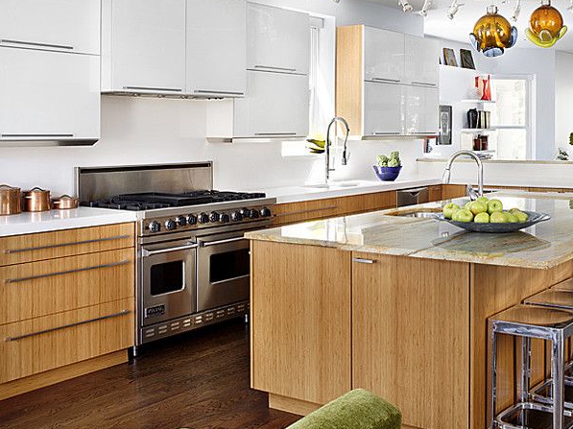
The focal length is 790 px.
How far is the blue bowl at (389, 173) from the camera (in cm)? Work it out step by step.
Edge pixels: (373, 167), (402, 167)
Physical size ~ 26.7 cm
Size in the image = 402 - 373 = 29 px
Depth = focal length * physical size / size in the image = 790 * 26.7 / 29 = 727.3 cm
